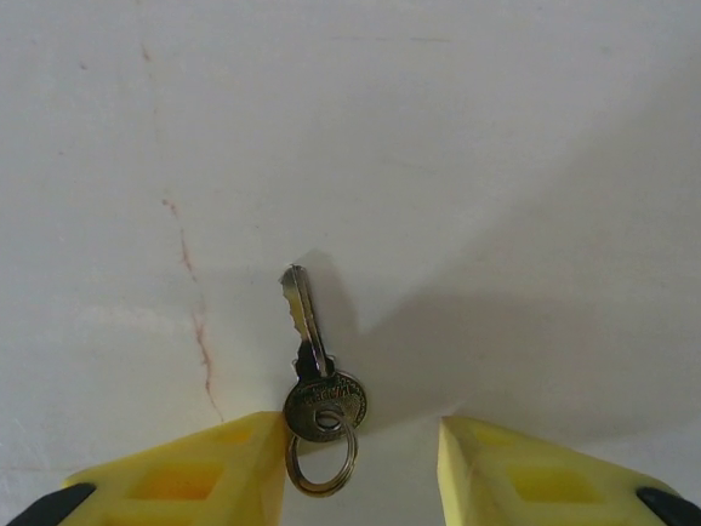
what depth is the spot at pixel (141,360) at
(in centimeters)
The depth of the spot at pixel (141,360) is 9.1 cm.
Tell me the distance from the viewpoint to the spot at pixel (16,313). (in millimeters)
In camera coordinates, the spot at pixel (16,313) has a depth of 90 mm.
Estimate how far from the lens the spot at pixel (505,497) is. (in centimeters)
The spot at pixel (505,497) is at a depth of 6.1 cm.
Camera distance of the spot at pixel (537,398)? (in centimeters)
Along the camera's viewing axis, the spot at pixel (537,398) is 8.8 cm out.
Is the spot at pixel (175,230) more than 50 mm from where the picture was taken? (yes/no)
yes
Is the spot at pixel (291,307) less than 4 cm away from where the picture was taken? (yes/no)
no
